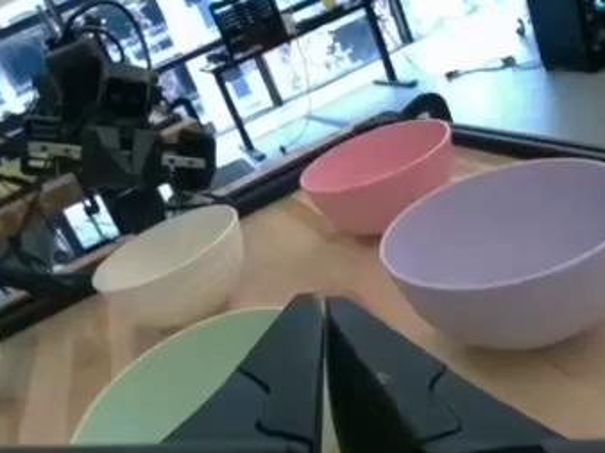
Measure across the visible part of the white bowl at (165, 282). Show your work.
Actual size ≈ 12.9 cm
Edge pixels: (106, 298), (242, 247)
Size in the image = √((242 - 106)² + (298 - 247)²) = 145 px
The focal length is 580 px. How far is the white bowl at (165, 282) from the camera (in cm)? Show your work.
Depth = focal length · actual size / size in the image = 580 · 12.9 / 145 = 51.6 cm
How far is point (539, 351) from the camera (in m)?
0.339
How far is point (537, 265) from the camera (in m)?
0.387
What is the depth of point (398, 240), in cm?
38.5
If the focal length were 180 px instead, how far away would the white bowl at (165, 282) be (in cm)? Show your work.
Depth = focal length · actual size / size in the image = 180 · 12.9 / 145 = 16.0 cm
